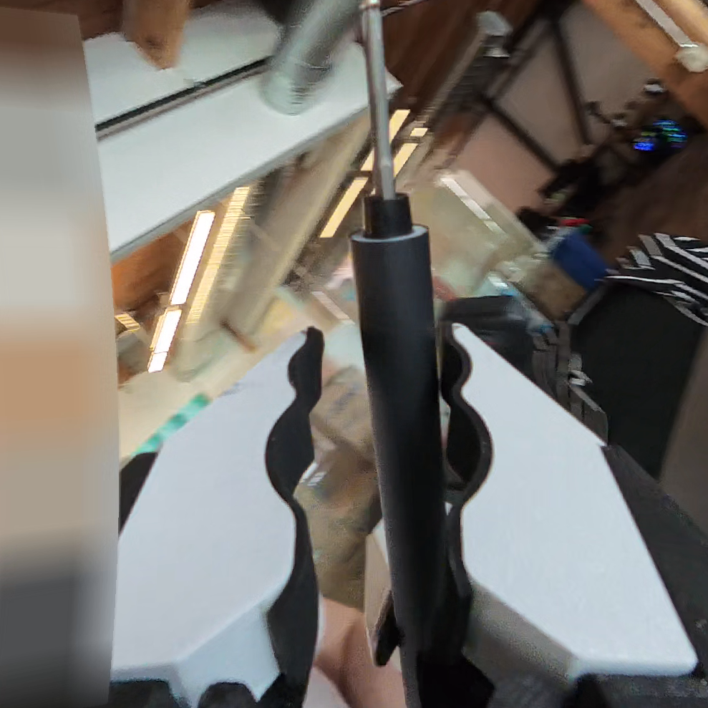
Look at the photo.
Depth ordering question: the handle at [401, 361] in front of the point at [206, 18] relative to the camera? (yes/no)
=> Yes.
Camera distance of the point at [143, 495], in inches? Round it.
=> I'd estimate 3 inches.
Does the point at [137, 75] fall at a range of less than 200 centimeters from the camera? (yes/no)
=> No.
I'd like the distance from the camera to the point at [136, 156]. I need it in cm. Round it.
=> 292 centimeters, roughly.
